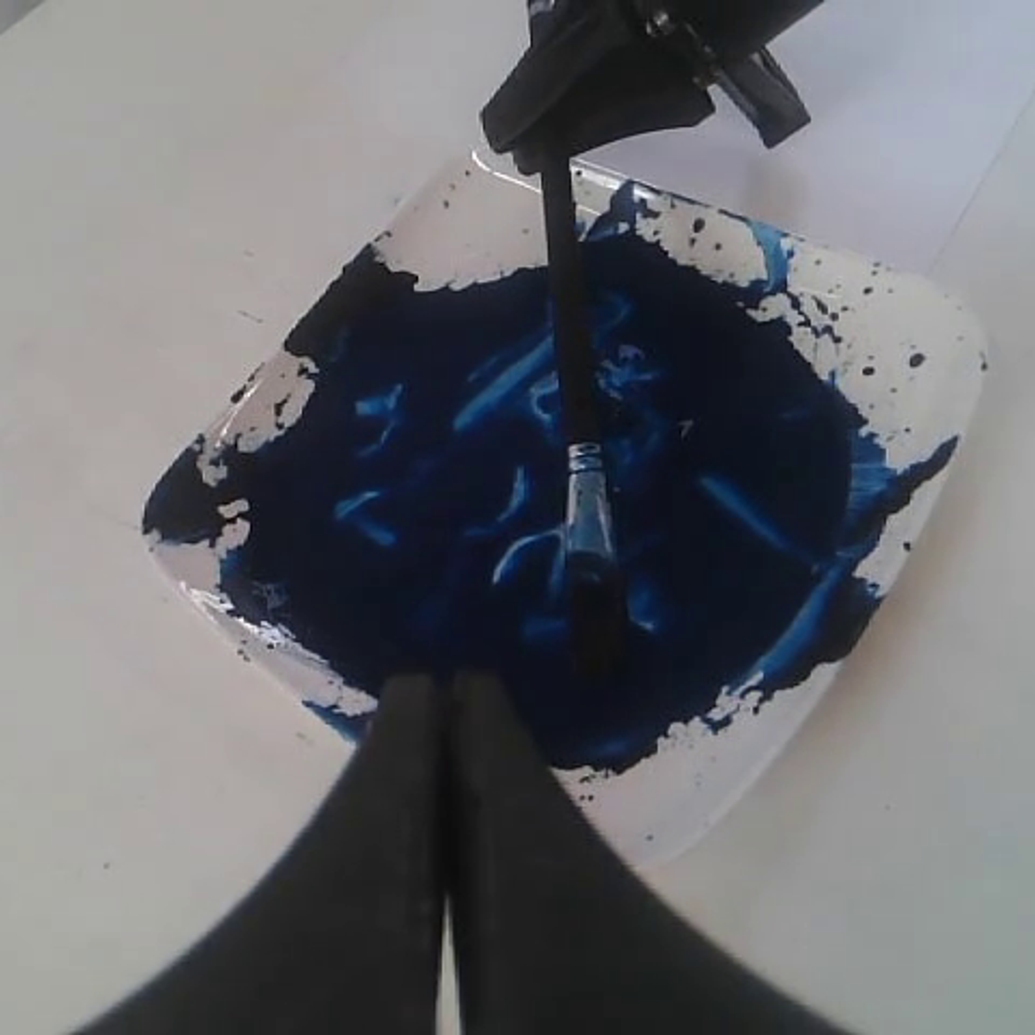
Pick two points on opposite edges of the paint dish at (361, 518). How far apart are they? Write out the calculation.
Physical size ≈ 23.6 cm
Edges: (276, 353), (874, 611)
Apparent size = √((874 - 276)² + (611 - 353)²) = 651 px
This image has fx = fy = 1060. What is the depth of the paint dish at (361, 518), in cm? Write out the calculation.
Depth = focal length × physical size / apparent size = 1060 × 23.6 / 651 = 38.4 cm
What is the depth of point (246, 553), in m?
0.38
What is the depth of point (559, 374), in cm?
38.8
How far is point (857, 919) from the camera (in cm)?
28.8
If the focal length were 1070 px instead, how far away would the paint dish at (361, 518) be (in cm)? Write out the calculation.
Depth = focal length × physical size / apparent size = 1070 × 23.6 / 651 = 38.8 cm
